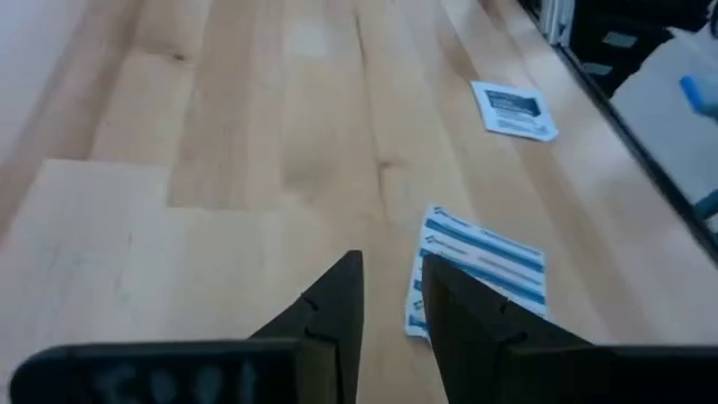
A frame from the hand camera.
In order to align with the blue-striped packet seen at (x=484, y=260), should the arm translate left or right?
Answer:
Right.
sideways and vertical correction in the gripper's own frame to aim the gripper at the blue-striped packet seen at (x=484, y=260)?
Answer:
Right by 0.043 m, then down by 0.022 m.
